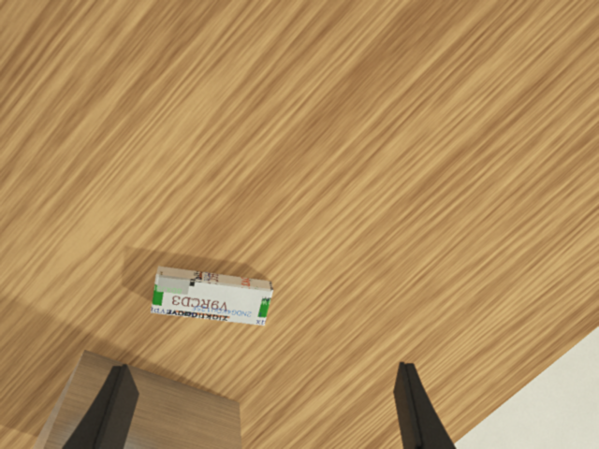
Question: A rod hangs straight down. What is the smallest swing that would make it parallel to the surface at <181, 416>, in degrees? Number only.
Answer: 0

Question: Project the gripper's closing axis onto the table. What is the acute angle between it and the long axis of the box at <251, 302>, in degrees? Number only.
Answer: 14

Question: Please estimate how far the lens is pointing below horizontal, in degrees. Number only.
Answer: 65

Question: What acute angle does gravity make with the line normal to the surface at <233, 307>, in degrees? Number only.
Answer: 0

